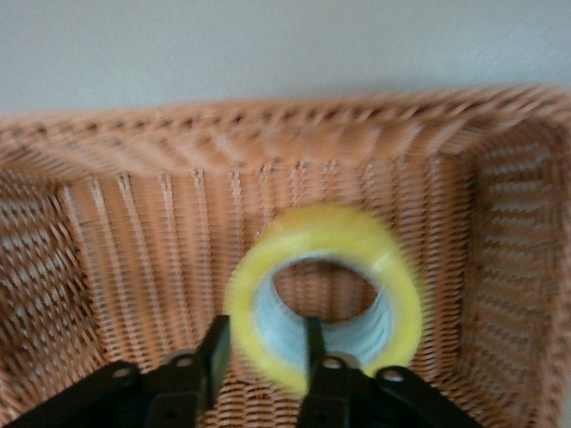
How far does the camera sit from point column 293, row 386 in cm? about 21.3 cm
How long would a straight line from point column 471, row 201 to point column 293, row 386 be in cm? about 16.9 cm
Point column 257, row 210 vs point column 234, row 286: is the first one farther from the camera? yes
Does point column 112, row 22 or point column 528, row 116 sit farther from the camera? point column 112, row 22
